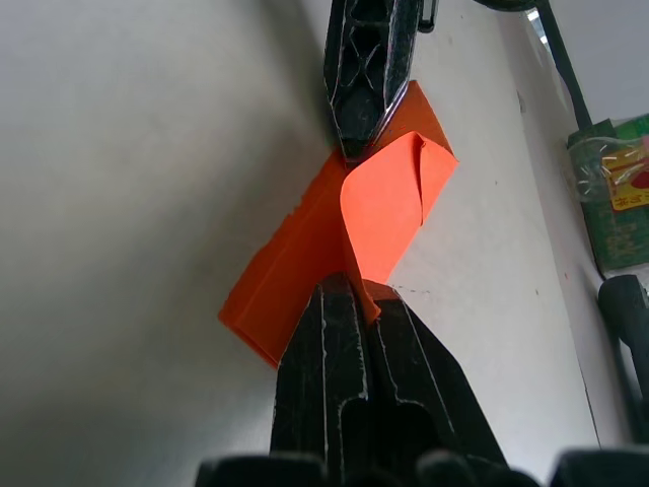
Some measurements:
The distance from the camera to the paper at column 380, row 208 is 0.121 m.
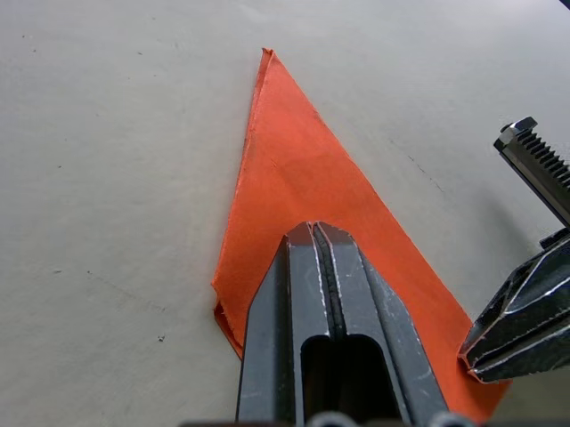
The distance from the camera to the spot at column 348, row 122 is 0.142 m.
